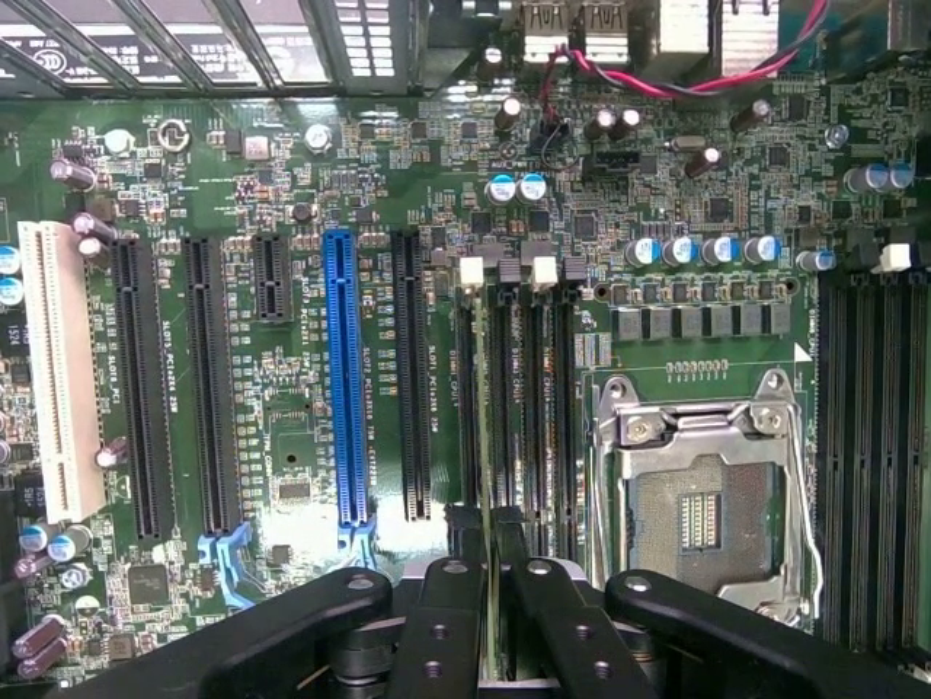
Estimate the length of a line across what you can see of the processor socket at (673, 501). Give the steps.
Real size: about 7.5 cm
Edge pixels: (594, 504), (807, 496)
Size in pixels = sqrt((807 - 594)^2 + (504 - 496)^2) = 213 px
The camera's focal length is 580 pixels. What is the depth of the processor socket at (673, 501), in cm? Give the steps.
Depth = focal length * real size / size in pixels = 580 * 7.5 / 213 = 20.4 cm
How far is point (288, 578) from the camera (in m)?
0.186
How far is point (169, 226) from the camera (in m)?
0.174
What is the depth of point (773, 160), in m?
0.191
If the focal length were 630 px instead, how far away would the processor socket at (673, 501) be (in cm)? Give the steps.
Depth = focal length * real size / size in pixels = 630 * 7.5 / 213 = 22.2 cm
